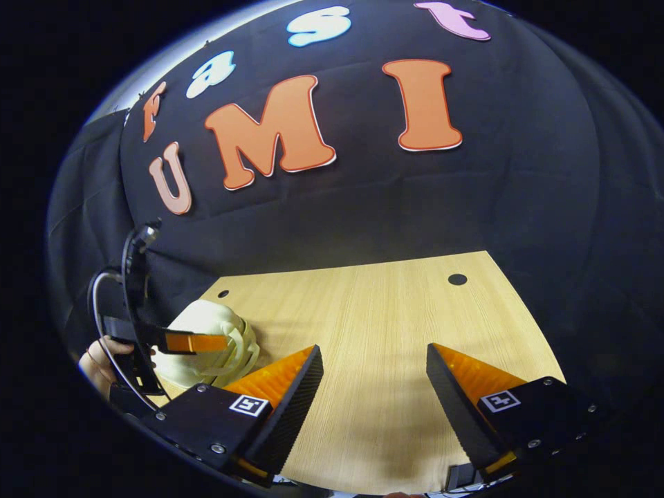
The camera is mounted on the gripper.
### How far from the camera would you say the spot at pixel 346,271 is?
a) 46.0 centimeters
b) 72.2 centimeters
b

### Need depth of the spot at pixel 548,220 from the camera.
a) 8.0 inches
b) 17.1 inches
b

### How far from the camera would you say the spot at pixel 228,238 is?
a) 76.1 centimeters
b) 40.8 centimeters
a

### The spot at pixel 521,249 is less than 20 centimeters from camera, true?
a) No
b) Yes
a

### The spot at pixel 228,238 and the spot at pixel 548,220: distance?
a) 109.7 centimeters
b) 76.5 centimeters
a

